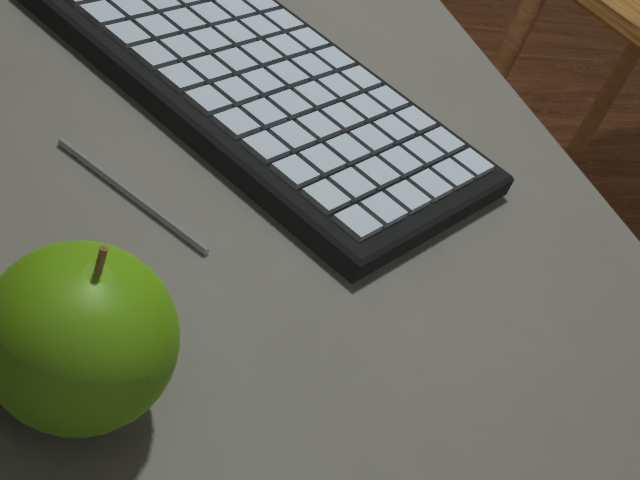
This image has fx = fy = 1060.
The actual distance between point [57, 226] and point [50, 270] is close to 102 millimetres.
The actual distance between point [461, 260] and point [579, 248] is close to 75 millimetres.
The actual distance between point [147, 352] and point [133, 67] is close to 211 millimetres.
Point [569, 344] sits 465 millimetres from the camera.
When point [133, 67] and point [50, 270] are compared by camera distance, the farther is point [133, 67].
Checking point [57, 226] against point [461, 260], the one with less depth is point [57, 226].
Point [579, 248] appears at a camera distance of 525 millimetres.
